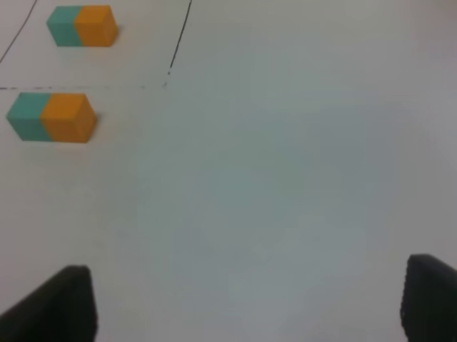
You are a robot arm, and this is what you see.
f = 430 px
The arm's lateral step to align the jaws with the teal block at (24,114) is 21.3 cm to the left.
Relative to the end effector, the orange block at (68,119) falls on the left.
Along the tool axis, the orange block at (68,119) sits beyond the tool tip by 35.2 cm.
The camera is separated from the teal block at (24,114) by 47.4 cm.
